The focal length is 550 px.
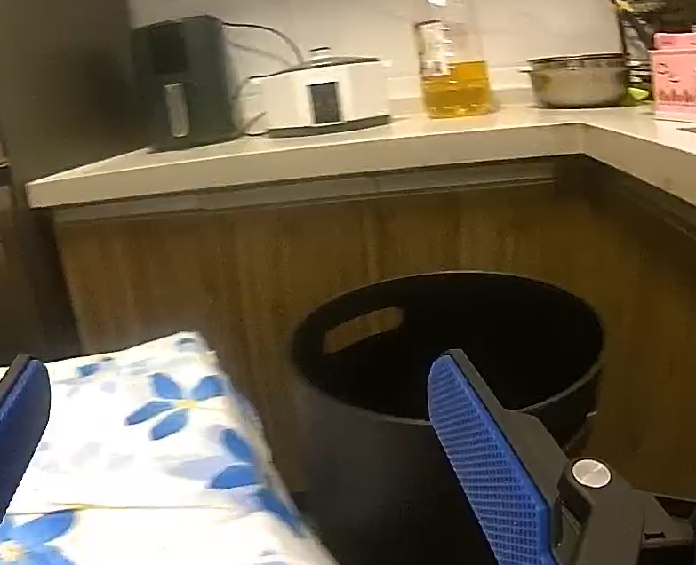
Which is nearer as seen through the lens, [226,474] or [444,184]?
[226,474]

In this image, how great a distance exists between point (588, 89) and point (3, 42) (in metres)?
1.189

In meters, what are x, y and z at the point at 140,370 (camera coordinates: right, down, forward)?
(-0.206, 0.092, 0.523)

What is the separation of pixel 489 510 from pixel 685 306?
0.563m

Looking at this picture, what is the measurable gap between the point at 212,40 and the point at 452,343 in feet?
3.240

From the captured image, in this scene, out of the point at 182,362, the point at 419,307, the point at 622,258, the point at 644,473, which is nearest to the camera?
the point at 419,307

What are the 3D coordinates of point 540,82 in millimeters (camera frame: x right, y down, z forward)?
(449, -430, 1129)

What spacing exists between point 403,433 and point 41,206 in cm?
89.0

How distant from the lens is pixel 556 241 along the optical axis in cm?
86.2

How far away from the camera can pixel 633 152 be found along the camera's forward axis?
577 mm

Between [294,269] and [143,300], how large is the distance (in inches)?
11.71

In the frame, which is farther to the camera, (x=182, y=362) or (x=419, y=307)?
(x=182, y=362)

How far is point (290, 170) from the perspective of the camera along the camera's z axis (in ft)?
2.790

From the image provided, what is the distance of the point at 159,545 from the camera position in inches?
11.33

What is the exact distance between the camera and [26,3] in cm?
84.9

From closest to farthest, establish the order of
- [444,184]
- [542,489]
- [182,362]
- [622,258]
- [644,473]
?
[542,489] < [182,362] < [644,473] < [622,258] < [444,184]

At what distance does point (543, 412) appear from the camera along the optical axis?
10.78 inches

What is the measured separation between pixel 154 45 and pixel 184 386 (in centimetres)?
92.5

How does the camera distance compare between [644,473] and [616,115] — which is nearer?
[644,473]

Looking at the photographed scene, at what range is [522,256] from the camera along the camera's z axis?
0.877 m

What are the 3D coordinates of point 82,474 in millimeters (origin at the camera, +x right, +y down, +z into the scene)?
(-185, 146, 350)

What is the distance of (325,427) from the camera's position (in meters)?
0.311

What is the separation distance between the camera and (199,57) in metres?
1.135
